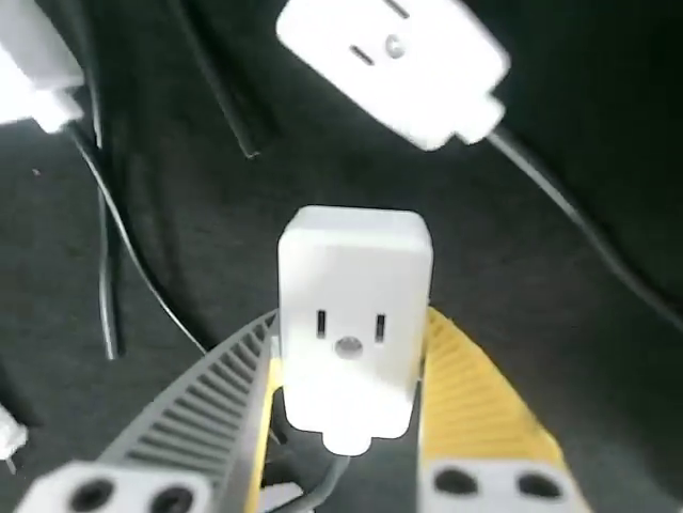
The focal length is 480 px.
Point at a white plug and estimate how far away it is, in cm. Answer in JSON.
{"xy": [354, 264], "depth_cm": 11.0}
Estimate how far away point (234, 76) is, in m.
0.160
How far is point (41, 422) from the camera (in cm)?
24.1
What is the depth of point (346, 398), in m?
0.124
